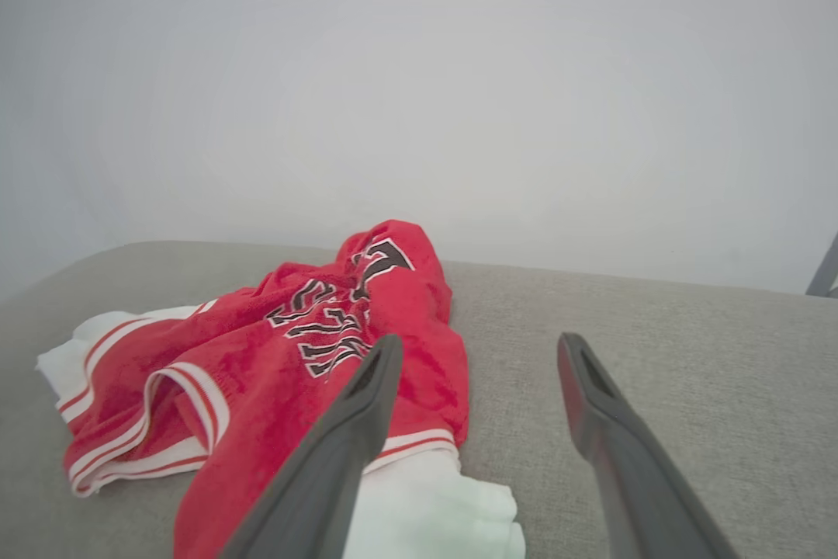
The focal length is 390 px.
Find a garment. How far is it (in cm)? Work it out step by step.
Pixel: (197, 387)
Edges: (64, 465), (459, 337)
Size in the image = √((459 - 64)² + (465 - 337)²) = 415 px
True size ≈ 24.5 cm
Distance from the camera = focal length · true size / size in the image = 390 · 24.5 / 415 = 23.0 cm
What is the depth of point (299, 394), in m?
0.24
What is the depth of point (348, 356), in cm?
25.2
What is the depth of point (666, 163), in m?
0.46
